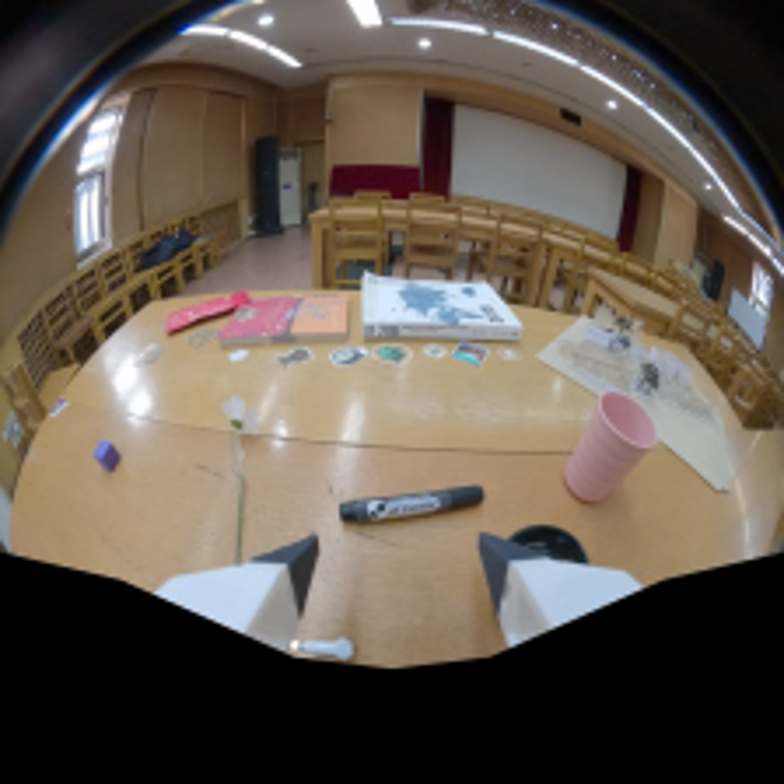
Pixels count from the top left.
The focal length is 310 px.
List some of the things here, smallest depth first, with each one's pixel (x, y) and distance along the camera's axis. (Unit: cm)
- small white plastic object: [330, 649], 16.0 cm
- black round lid: [547, 540], 22.4 cm
- black marker pen: [432, 502], 26.0 cm
- pink plastic cup: [621, 432], 26.9 cm
- white artificial flower: [236, 411], 30.0 cm
- small white plastic object: [152, 351], 45.9 cm
- round sticker: [348, 355], 46.4 cm
- round sticker: [390, 355], 47.0 cm
- red book: [267, 320], 51.2 cm
- white box: [393, 309], 52.5 cm
- orange book: [320, 316], 52.6 cm
- red book: [204, 309], 57.0 cm

